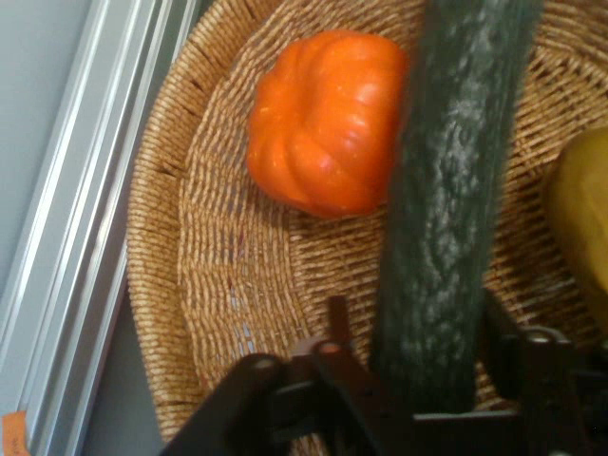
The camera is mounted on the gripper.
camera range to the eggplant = No eggplant in this image
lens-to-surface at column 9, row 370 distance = 14.7 inches
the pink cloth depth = Not found
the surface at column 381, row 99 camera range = 8.2 inches
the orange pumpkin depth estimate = 8.2 inches
